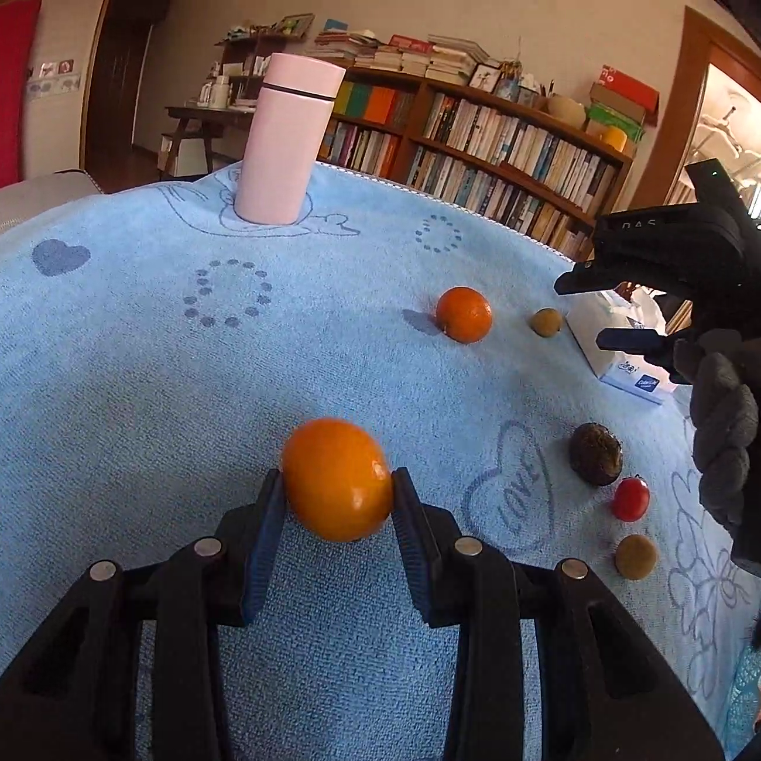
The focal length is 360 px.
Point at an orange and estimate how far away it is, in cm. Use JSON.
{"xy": [336, 474], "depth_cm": 10.5}
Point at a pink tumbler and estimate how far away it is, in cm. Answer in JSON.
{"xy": [300, 88], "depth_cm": 20.5}
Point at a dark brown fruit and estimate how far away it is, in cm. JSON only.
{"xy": [596, 458], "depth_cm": 16.7}
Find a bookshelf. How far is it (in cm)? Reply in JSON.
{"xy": [580, 199], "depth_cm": 87.2}
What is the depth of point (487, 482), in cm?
15.8
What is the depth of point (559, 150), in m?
0.842
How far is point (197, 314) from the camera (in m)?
0.174
